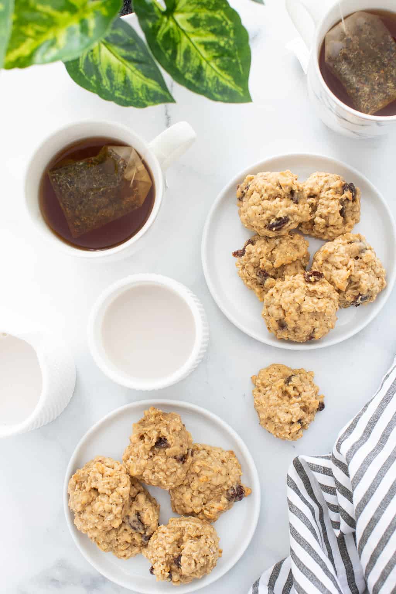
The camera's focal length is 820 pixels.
will need to grip the small white ramekin seen at (98, 331), how wide is it
Give it in mm.
~87 mm

Now find how far the oatmeal raisin cookie seen at (286, 400) is from the white mug with tea seen at (99, 185). Give it in mm.
~206 mm

What width must the gripper clear to close on the white mug with tea seen at (99, 185)? Give it in mm.
~96 mm

For the tea bag in cup seen at (100, 188), is its width over 32 mm?
yes

Teleop here, how wide is the oatmeal raisin cookie seen at (286, 400) so I can set the jaws? Give it in mm.
~57 mm

Does the white ceramic teacup seen at (123, 134) measure wider than 70 mm across?
yes

